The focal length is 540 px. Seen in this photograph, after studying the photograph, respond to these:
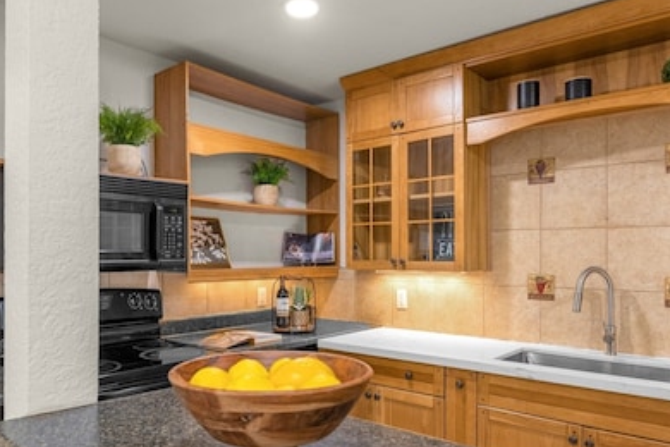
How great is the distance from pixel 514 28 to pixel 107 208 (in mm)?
2117

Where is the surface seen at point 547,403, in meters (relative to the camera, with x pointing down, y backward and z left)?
(0.76, -2.26, -0.89)

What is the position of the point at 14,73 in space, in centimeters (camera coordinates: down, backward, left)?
(-30, -110, 65)

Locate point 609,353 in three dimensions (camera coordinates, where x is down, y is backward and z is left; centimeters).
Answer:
(62, -259, -130)

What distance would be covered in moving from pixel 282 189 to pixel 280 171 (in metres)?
0.36

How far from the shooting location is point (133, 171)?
2.54 meters

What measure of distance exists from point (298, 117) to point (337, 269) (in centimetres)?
110

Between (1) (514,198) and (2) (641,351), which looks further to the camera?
(1) (514,198)

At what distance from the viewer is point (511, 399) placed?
7.73 feet

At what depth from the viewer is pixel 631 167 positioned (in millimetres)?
2663

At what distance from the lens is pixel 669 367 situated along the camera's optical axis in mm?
2407

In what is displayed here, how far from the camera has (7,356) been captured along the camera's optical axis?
109 cm

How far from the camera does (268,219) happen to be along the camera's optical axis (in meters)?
3.62

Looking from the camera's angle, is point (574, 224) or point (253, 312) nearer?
point (574, 224)

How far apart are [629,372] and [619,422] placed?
19.8 inches

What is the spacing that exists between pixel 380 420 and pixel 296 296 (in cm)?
90

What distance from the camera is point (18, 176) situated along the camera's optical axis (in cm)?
106

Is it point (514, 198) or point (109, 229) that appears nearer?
point (109, 229)

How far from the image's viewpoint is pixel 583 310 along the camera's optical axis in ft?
9.01

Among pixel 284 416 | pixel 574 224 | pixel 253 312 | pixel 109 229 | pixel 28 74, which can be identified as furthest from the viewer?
pixel 253 312

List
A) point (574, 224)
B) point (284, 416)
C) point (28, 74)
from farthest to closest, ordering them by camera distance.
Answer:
point (574, 224)
point (28, 74)
point (284, 416)

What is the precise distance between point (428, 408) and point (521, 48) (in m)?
1.81

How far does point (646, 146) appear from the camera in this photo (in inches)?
104
